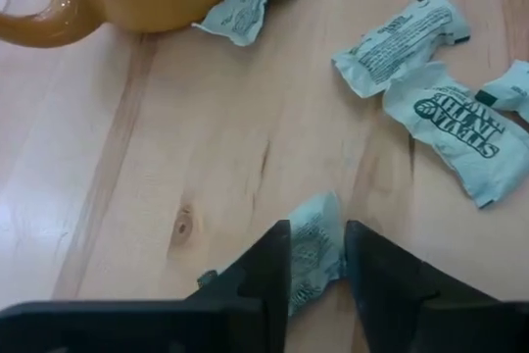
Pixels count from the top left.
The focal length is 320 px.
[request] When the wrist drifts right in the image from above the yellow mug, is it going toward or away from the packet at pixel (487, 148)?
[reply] Toward.
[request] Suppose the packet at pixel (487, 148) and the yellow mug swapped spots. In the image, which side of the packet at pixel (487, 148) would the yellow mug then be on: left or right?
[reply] Right.
